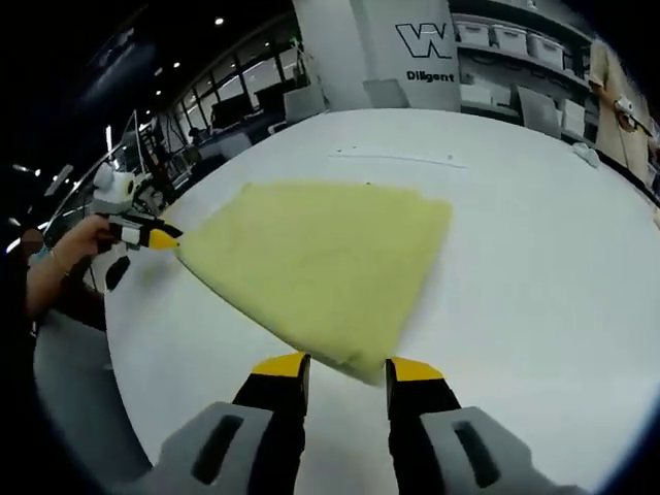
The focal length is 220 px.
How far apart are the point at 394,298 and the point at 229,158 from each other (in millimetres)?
2538

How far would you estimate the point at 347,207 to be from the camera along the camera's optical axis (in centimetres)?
26.0

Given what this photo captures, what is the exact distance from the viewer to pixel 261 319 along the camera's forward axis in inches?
6.85

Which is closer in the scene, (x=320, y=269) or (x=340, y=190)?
(x=320, y=269)

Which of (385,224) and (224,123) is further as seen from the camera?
(224,123)

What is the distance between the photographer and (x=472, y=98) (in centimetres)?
117.8

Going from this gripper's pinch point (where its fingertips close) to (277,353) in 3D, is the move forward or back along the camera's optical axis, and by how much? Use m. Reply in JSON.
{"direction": "forward", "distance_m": 0.024}

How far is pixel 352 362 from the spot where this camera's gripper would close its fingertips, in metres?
0.018

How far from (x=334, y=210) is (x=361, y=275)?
0.109m

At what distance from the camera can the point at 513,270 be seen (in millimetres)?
155

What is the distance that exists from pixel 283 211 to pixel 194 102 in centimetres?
627.8

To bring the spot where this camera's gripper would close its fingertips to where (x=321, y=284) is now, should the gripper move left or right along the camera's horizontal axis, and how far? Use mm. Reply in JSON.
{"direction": "left", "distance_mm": 29}

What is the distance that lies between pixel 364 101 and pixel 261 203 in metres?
2.297

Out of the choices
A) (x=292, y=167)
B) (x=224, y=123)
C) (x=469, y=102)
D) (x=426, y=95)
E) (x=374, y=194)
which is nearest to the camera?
(x=374, y=194)

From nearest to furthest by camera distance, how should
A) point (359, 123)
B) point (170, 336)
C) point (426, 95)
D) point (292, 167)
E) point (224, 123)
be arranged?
point (170, 336)
point (292, 167)
point (359, 123)
point (426, 95)
point (224, 123)

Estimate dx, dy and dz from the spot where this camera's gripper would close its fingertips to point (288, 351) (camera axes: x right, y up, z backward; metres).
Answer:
(-0.053, -0.016, -0.024)

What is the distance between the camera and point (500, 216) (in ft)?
0.677

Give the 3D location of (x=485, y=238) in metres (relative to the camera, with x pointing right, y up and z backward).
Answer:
(0.147, 0.020, -0.188)

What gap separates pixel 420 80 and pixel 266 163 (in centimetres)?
232.9

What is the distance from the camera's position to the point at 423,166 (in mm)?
318

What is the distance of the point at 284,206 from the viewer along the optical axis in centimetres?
29.5

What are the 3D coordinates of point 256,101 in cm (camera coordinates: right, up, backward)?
(-163.7, 298.4, -310.4)

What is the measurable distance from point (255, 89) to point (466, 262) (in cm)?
454.6

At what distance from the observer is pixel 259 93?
8.722 feet

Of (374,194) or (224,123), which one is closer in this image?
(374,194)

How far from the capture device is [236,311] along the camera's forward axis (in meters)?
0.187

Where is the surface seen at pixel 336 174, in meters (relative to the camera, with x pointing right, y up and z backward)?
(-0.009, 0.140, -0.346)
